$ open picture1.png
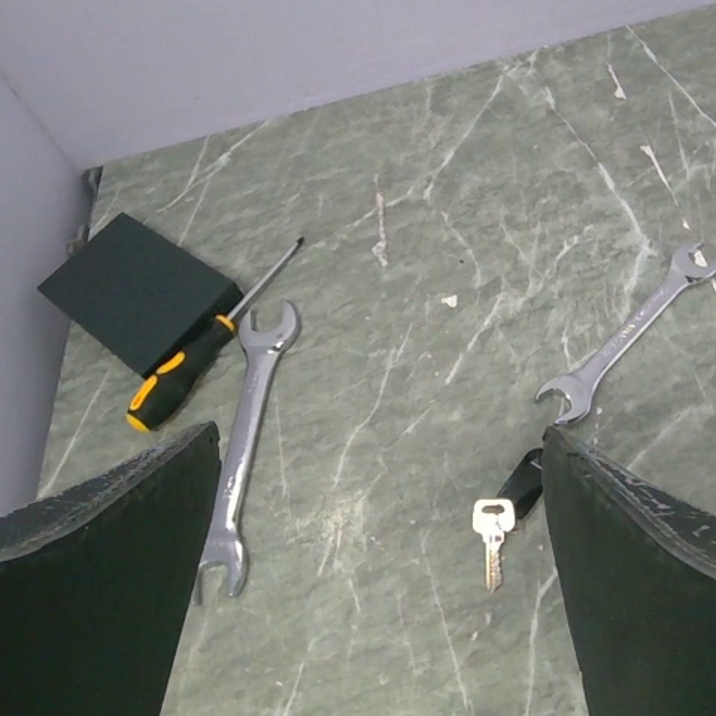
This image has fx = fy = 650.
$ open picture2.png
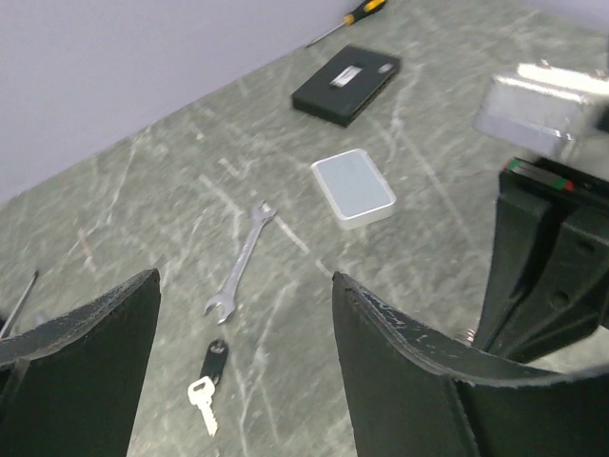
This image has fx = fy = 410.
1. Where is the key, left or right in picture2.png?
Left.
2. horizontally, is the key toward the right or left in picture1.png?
Right.
